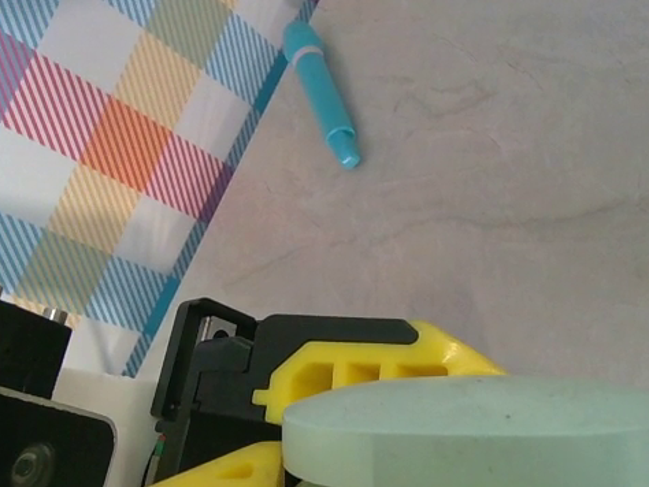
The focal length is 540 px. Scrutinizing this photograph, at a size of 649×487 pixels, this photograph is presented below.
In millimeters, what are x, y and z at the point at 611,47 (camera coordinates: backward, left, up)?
(-408, -214, 146)

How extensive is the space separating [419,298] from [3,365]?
0.366 m

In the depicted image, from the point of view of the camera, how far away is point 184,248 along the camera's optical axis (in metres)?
0.744

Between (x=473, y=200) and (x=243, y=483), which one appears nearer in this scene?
(x=243, y=483)

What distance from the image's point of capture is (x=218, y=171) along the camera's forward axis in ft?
2.456

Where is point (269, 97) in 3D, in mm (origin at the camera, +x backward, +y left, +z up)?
(-771, 79, 206)

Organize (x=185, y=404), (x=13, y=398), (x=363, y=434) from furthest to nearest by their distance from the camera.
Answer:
1. (x=185, y=404)
2. (x=13, y=398)
3. (x=363, y=434)

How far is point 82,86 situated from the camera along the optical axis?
0.611m

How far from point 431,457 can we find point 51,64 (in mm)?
646

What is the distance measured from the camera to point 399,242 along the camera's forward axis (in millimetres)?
473

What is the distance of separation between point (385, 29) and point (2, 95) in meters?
0.415

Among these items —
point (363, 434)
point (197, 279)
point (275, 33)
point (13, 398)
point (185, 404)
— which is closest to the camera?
point (363, 434)

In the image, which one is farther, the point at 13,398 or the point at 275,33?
the point at 275,33

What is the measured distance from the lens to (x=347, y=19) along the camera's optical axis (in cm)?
65.6

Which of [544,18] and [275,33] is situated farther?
[275,33]

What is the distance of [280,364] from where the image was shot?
12.2cm

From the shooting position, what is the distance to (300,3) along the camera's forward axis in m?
0.767

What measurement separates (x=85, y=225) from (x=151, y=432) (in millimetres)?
569

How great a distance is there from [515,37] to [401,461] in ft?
1.583

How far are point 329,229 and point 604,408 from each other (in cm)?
47.5

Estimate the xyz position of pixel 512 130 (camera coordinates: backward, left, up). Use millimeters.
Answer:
(-439, -151, 91)

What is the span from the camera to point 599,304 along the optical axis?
1.131 ft

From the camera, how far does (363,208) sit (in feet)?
1.698
